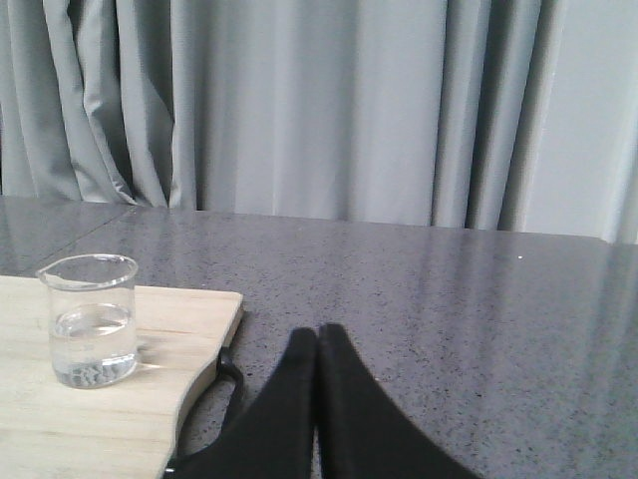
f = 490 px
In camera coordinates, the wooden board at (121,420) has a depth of 24.3 cm.
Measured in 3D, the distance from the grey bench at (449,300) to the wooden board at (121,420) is 30.7 cm.
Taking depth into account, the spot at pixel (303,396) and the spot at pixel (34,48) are 74.2 cm apart.
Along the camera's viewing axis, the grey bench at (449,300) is 45.8 cm out.
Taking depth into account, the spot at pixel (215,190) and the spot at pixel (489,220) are 41.0 cm apart.
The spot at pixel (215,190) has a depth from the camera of 73.9 cm.
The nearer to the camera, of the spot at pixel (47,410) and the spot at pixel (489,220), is the spot at pixel (47,410).
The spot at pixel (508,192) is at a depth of 71.6 cm.
